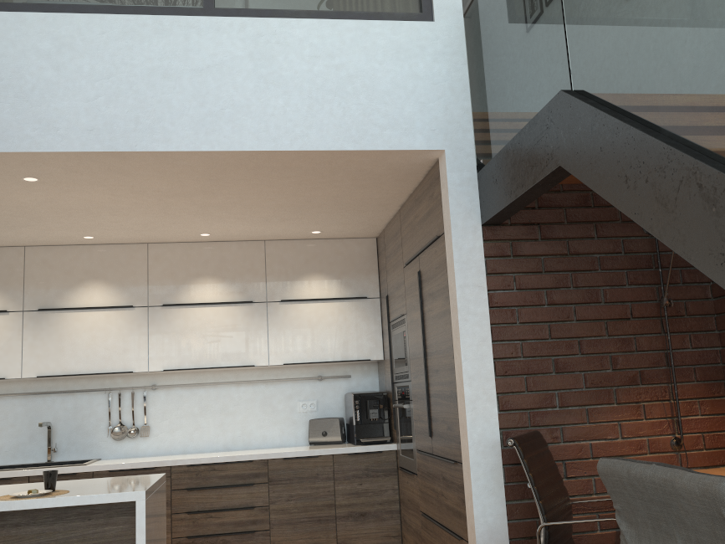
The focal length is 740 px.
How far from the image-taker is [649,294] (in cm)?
377

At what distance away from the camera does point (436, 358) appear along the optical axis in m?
4.06

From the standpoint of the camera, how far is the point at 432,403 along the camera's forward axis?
4167 mm

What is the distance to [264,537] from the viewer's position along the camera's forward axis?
503 cm

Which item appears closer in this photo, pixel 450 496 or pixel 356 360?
pixel 450 496

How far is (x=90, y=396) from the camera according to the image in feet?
18.3

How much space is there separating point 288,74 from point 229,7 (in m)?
0.48

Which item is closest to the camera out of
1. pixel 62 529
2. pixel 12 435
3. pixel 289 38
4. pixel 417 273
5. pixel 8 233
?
pixel 62 529

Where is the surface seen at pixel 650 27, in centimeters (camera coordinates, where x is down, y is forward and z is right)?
(-73, 219, 86)

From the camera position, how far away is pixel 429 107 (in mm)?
3766

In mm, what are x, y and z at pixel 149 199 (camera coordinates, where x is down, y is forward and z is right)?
(-424, 4347, -1249)

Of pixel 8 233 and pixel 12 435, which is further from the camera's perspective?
pixel 12 435

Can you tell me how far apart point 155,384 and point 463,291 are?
299 centimetres

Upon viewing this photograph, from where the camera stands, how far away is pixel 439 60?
3.82 m

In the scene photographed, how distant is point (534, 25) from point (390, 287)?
257 cm

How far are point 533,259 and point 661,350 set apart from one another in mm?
802

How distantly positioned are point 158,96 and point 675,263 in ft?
8.96

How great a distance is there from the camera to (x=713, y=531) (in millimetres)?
1719

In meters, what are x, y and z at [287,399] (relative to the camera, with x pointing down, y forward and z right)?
(0.99, 5.78, -0.58)

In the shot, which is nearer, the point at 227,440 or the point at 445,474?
the point at 445,474

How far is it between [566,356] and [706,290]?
846 mm

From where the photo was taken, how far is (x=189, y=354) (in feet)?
17.8

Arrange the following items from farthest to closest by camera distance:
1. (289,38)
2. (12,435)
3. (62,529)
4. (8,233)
1. (12,435)
2. (8,233)
3. (289,38)
4. (62,529)
